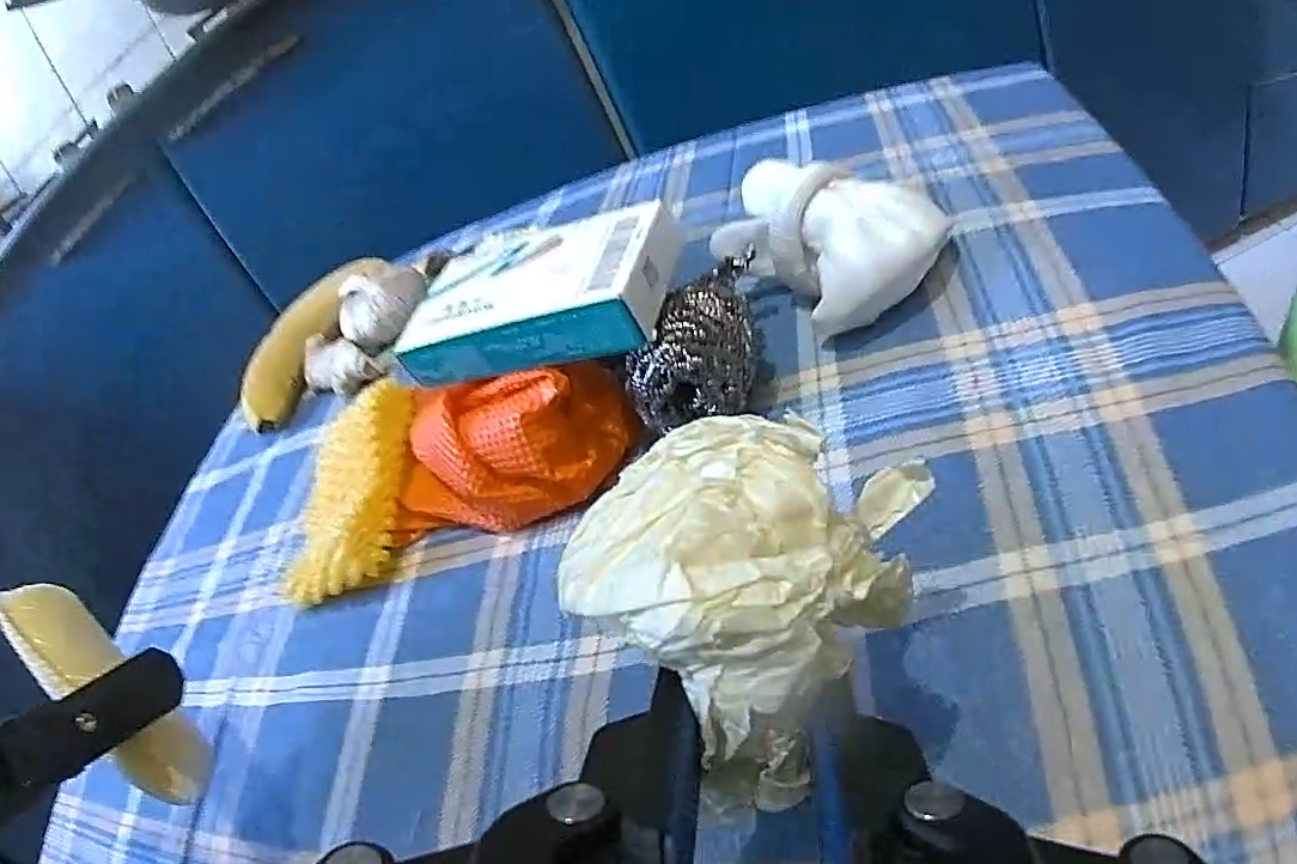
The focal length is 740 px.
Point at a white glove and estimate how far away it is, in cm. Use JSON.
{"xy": [856, 245], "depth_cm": 22.8}
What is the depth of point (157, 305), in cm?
53.6
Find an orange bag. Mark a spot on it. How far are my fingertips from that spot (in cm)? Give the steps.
Where the fingertips would meet: pixel (761, 676), depth ≈ 12.9 cm
Orange bag: pixel (510, 451), depth ≈ 21.4 cm
Ahead = object depth − fingertip depth = 21.4 − 12.9 = 8.5 cm
Right of the fingertips ≈ -7.5 cm
Down from the fingertips ≈ -4.3 cm
Straight-line distance = √(ahead² + right² + down²) = √(8.5² + (-7.5)² + (-4.3)²) = 12.1 cm
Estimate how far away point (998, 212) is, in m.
0.264
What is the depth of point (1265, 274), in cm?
90.6
